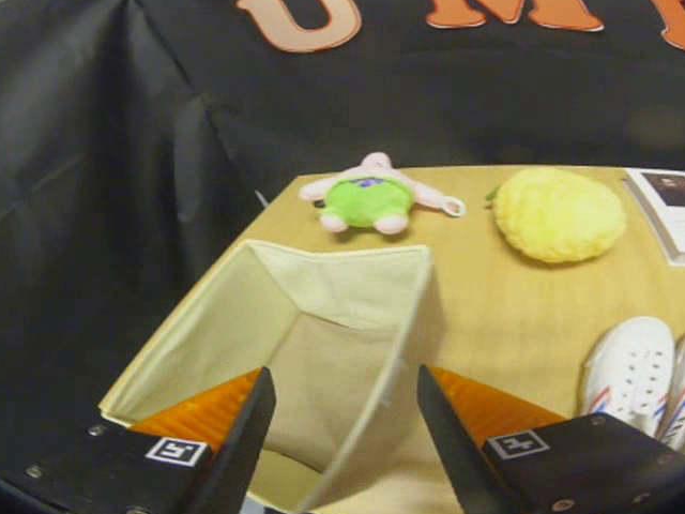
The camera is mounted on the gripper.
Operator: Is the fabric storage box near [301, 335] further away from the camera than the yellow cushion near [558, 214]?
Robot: yes
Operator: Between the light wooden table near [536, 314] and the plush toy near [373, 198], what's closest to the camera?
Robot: the light wooden table
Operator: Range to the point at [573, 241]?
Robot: 323 millimetres
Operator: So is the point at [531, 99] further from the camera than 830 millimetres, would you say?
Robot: no
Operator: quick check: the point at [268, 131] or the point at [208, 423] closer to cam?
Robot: the point at [208, 423]
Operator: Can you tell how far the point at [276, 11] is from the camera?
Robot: 553 millimetres
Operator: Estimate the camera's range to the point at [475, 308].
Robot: 386 millimetres
